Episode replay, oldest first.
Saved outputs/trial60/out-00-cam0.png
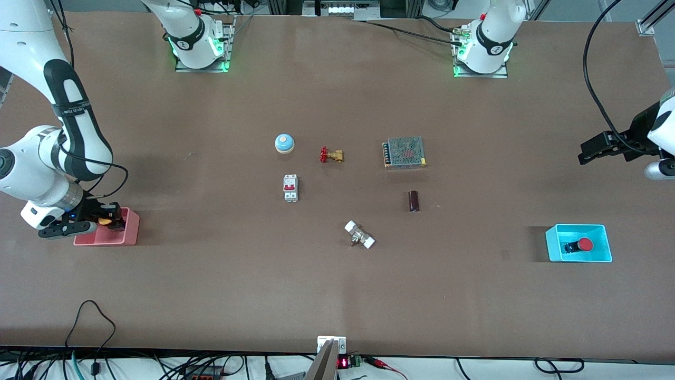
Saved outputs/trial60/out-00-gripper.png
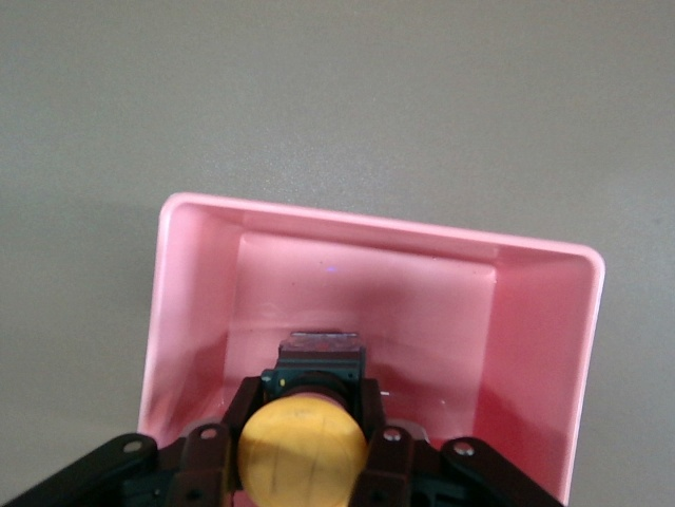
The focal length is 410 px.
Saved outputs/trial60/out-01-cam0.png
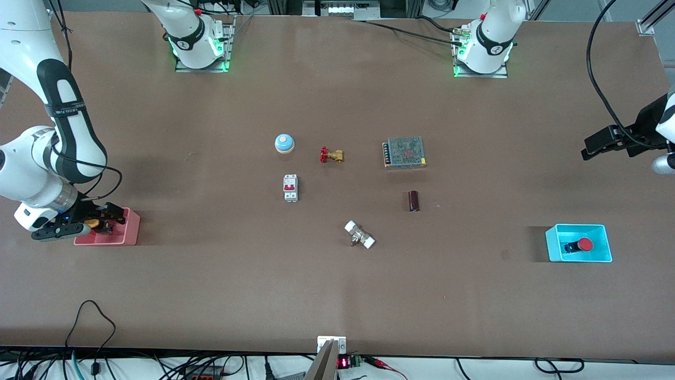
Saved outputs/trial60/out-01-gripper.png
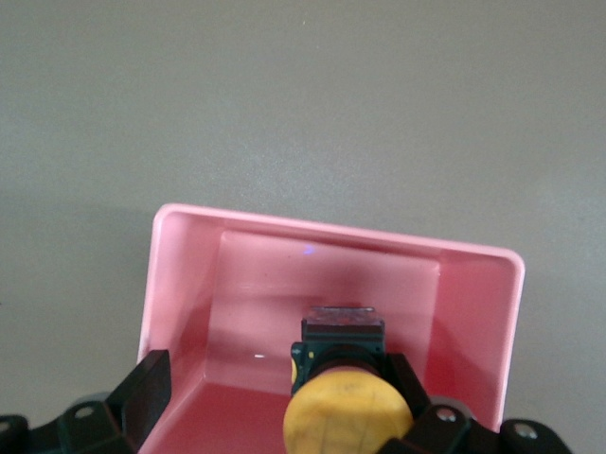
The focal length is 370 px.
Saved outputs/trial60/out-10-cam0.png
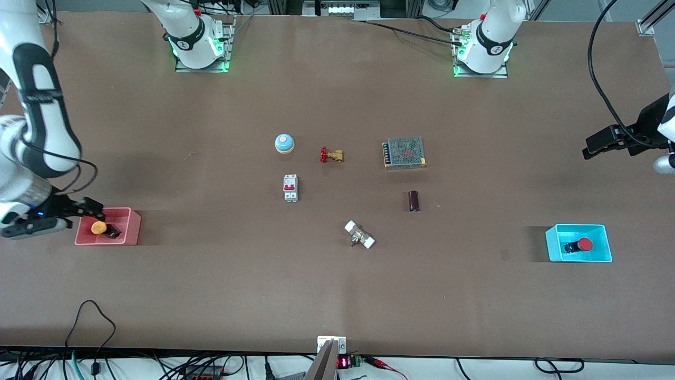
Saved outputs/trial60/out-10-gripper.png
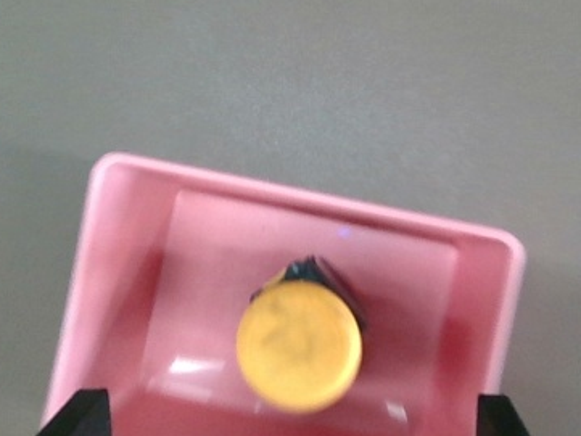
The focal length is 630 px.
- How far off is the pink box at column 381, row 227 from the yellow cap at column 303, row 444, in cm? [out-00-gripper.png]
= 6.9
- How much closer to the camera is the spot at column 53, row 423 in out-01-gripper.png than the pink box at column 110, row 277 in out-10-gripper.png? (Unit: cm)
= 12.2
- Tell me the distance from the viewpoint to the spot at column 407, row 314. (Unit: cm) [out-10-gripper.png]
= 26.7
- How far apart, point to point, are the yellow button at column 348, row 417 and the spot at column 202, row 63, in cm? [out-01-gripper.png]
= 19.8
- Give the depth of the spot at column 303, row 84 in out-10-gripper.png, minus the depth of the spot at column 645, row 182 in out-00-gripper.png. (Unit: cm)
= 7.1
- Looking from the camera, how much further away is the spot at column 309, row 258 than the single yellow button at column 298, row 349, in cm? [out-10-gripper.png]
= 7.6
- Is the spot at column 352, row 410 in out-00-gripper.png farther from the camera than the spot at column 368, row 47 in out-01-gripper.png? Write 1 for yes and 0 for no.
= 0
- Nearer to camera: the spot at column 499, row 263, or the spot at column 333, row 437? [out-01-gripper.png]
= spot at column 333, row 437
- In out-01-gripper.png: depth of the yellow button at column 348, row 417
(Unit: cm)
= 11.1
